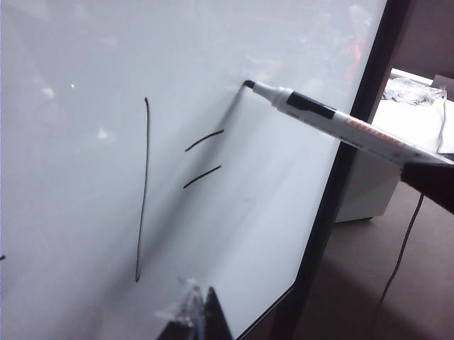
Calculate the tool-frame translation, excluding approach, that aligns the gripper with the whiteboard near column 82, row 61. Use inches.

left by 2.0 and up by 2.2

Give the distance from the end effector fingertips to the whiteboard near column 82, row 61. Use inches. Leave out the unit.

4.0

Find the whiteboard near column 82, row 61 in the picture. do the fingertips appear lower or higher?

lower

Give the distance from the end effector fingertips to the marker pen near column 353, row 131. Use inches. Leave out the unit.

5.3

